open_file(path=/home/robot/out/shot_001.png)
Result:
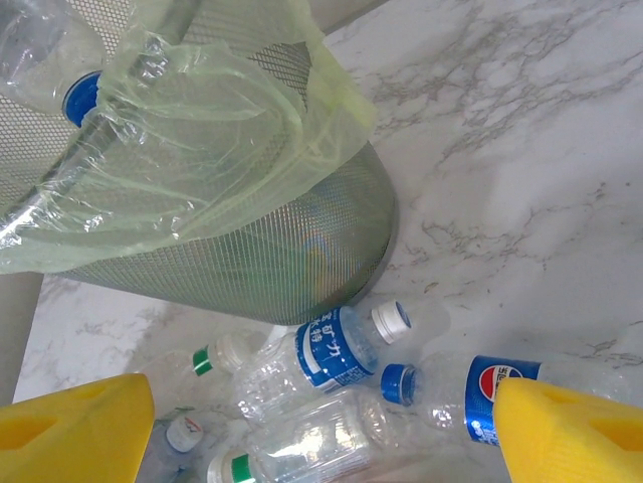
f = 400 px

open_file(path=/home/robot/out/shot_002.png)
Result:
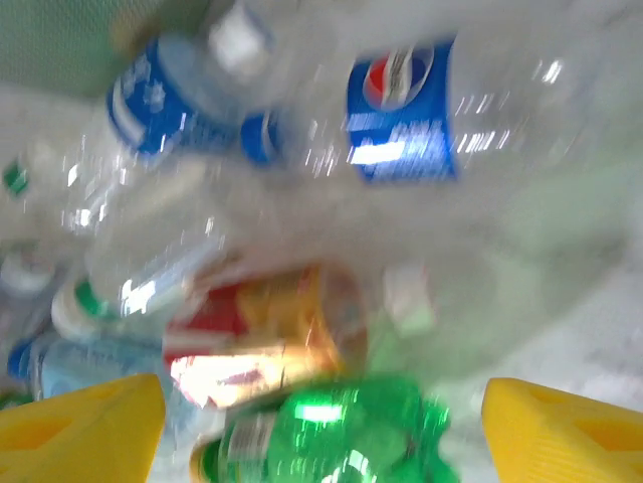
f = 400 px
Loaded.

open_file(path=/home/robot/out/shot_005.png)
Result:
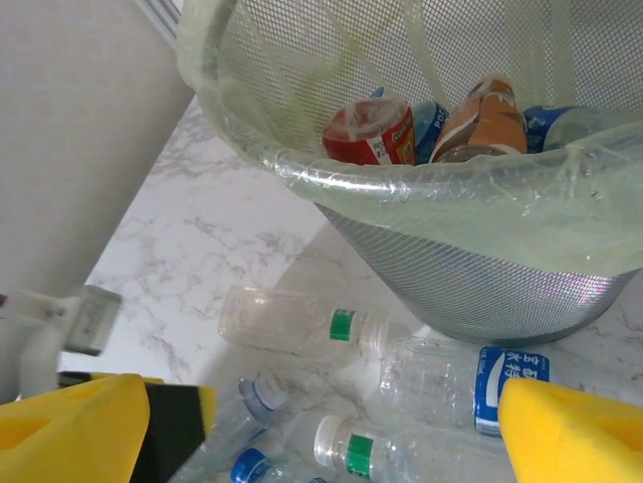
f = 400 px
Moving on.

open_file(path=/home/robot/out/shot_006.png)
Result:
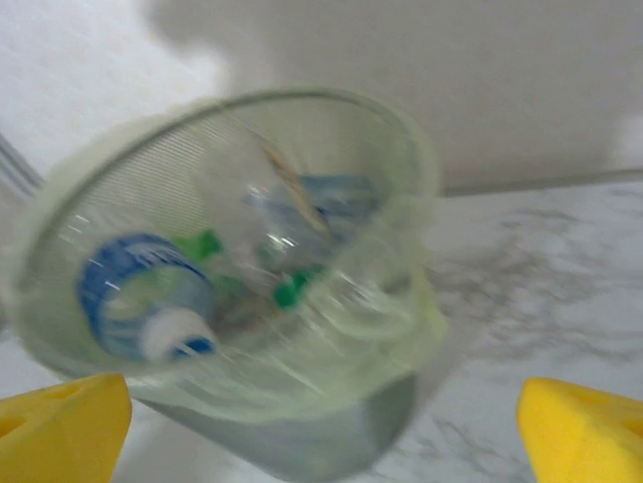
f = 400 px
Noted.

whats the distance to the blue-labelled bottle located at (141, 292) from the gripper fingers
14.1 cm.

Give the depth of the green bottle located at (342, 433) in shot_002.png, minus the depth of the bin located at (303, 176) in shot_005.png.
3.1 cm.

